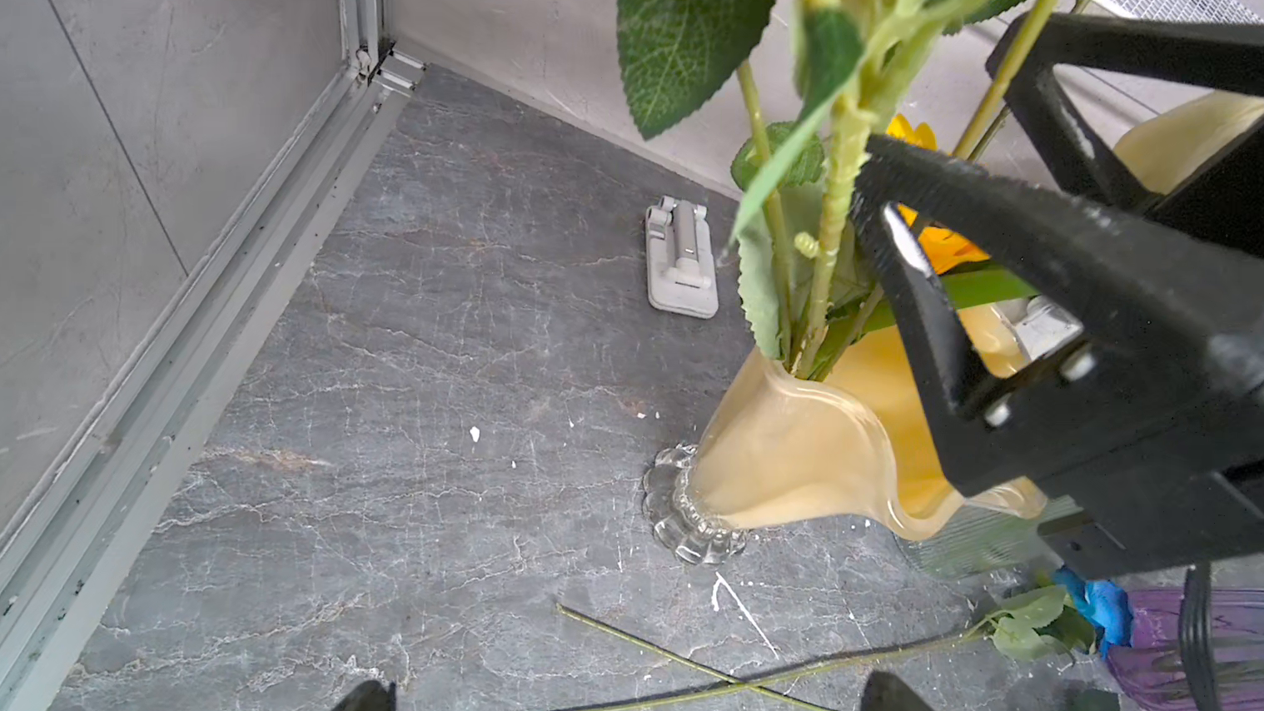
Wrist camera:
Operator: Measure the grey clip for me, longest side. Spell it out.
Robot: eleven centimetres
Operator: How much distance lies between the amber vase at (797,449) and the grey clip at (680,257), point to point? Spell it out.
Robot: twenty-nine centimetres
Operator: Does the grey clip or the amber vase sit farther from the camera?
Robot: the grey clip
